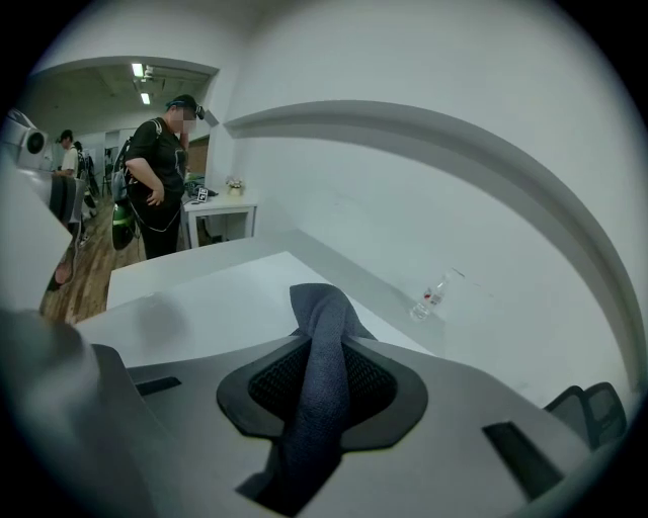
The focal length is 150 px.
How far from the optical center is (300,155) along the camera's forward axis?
0.854m

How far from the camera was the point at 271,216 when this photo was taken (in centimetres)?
118.3

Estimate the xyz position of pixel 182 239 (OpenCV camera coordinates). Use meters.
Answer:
(-1.809, -0.283, 1.533)

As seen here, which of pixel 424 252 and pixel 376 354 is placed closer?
pixel 376 354

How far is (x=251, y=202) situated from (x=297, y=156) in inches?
24.76

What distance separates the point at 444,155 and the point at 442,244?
365 mm

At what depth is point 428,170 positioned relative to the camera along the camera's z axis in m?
0.495

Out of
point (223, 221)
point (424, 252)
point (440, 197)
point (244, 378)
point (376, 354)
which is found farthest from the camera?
point (223, 221)

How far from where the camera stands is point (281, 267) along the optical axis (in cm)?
21.1

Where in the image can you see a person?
[160, 172]

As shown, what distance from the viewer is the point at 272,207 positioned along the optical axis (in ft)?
3.769

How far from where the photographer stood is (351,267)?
79.8cm

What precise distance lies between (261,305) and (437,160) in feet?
2.478

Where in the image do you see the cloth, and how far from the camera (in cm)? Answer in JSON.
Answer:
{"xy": [323, 335], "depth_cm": 10.0}

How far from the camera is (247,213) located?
1300 millimetres

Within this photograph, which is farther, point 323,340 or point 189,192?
point 189,192

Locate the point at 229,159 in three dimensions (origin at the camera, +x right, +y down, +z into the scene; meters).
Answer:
(-1.099, -1.187, 1.411)

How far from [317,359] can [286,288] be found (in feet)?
0.351

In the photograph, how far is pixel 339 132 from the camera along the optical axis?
2.175ft
